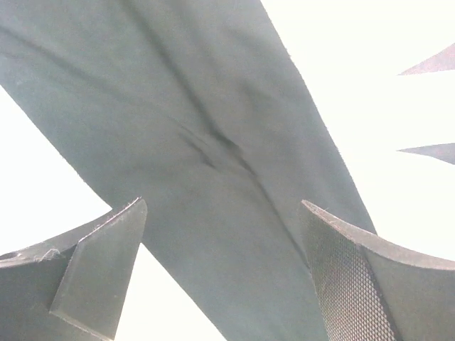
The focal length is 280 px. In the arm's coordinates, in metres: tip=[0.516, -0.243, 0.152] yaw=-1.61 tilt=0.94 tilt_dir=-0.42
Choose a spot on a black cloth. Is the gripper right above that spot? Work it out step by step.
Black cloth: pixel (175, 103)
Where the gripper would land: (160, 188)
Gap right in the image ≈ 0.013 m
Gap up in the image ≈ 0.080 m
Image right, in the arm's axes = (cos(yaw), sin(yaw)) = (cos(-1.61), sin(-1.61)) = (-0.039, -0.999)
Image up, in the arm's axes = (-sin(yaw), cos(yaw)) = (0.999, -0.039)
Move = gap right * image right + gap up * image up = 0.013 * (-0.039, -0.999) + 0.080 * (0.999, -0.039) = (0.079, -0.016) m
New position = tip + move = (0.516, -0.243) + (0.079, -0.016) = (0.595, -0.259) m
Distance to move = sqrt(0.079^2 + (-0.016)^2) = 0.081 m
Lined up (within 0.02 m)? 0.081 >= 0.02, so no
